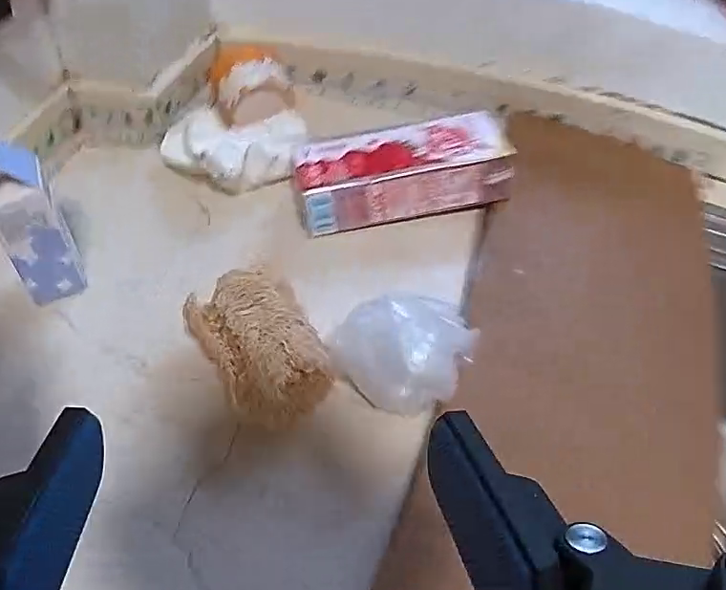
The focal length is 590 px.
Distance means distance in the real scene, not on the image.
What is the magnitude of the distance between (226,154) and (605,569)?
381 mm

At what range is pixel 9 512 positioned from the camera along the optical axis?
78mm

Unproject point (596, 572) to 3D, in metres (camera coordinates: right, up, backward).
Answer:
(0.036, -0.040, -0.076)

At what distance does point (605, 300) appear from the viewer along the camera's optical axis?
35.2 cm

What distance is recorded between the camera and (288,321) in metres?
0.266

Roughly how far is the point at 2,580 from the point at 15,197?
27.3 cm

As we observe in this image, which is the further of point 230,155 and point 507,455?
point 230,155

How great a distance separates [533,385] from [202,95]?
1.282 feet

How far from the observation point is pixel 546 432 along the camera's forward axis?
0.292 metres

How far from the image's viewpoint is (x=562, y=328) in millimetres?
337

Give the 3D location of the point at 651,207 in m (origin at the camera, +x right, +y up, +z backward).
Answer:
(0.224, 0.063, -0.416)

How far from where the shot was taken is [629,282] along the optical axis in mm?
362

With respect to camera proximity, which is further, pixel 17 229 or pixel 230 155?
pixel 230 155

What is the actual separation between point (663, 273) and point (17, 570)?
395 mm

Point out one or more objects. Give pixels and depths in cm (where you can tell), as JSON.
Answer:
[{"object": "clear plastic wad", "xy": [400, 352]}, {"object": "small blue-and-white carton", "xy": [37, 238], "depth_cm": 30.6}, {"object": "brown board", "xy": [572, 346], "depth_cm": 32.8}, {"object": "pink box", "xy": [403, 184]}, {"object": "orange-lidded cup", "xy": [252, 84], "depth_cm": 43.4}]

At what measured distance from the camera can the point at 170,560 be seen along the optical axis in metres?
0.246

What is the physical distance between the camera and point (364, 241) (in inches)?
15.43
